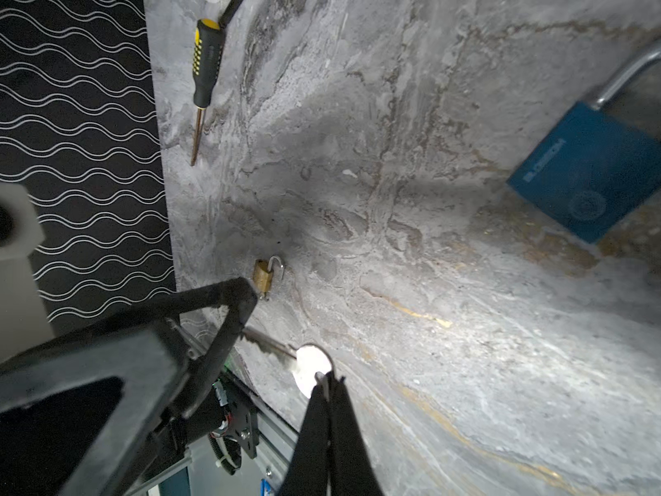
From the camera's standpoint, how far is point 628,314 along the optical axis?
10.7cm

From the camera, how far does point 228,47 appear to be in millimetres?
305

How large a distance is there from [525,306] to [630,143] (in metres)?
0.071

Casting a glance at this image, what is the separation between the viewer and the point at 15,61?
0.466 m

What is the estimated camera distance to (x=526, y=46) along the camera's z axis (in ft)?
0.387

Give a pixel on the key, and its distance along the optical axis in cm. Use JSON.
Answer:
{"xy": [311, 365], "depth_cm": 22.5}

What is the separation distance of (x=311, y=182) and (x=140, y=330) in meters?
0.174

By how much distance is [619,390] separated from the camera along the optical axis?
112 millimetres

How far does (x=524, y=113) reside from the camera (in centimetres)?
12.1

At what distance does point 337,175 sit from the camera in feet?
0.686

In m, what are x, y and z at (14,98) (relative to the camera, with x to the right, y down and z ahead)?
(-0.541, -0.240, 0.467)

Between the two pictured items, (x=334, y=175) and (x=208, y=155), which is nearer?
(x=334, y=175)

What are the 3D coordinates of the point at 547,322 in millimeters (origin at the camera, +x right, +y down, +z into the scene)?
(98, 31, 126)

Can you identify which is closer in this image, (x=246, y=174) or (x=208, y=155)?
(x=246, y=174)

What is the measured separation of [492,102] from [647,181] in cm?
6.5

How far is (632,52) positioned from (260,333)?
34.3 cm

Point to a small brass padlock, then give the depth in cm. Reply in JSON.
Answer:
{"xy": [263, 275], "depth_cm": 29.3}

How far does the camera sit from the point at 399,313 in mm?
184

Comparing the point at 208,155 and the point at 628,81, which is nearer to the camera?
the point at 628,81
